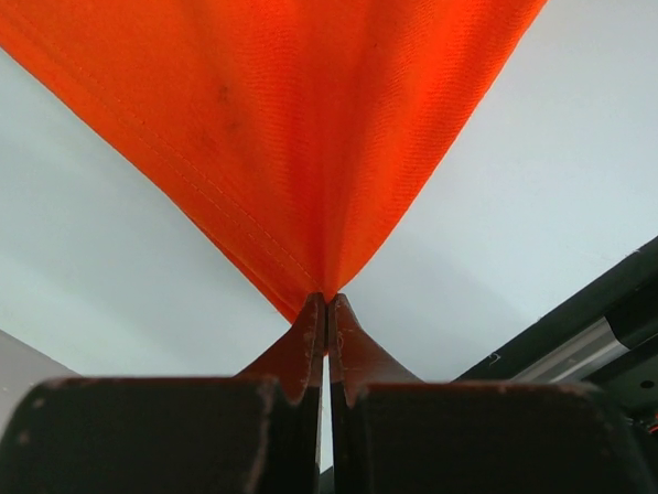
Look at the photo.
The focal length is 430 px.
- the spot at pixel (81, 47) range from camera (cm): 18.9
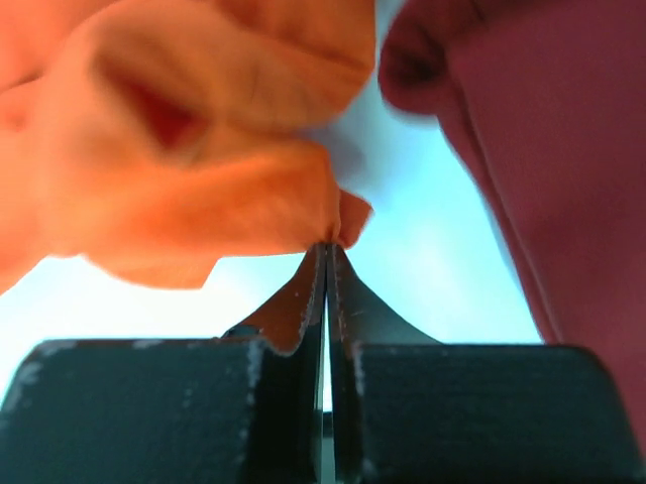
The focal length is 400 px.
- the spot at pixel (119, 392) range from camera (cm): 3.2
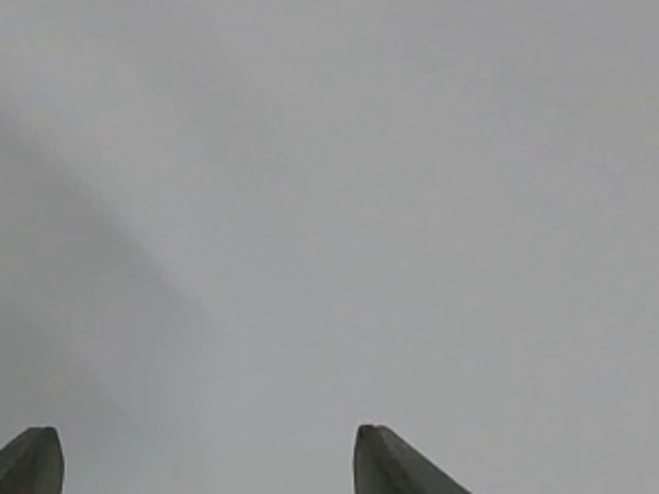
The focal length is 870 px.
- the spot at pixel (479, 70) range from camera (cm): 23.7
